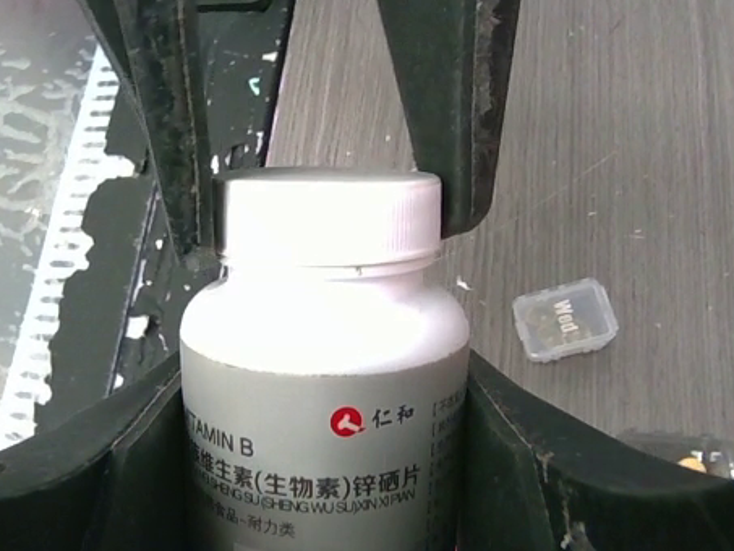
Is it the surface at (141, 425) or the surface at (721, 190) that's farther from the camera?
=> The surface at (721, 190)
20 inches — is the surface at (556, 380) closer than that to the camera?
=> Yes
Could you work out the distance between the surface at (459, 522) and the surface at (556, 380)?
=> 7.5 inches
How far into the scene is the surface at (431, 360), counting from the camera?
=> 3.8 inches
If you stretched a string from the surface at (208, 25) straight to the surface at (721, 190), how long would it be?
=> 11.9 inches
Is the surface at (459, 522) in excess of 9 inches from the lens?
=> No
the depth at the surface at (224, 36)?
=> 15.3 inches
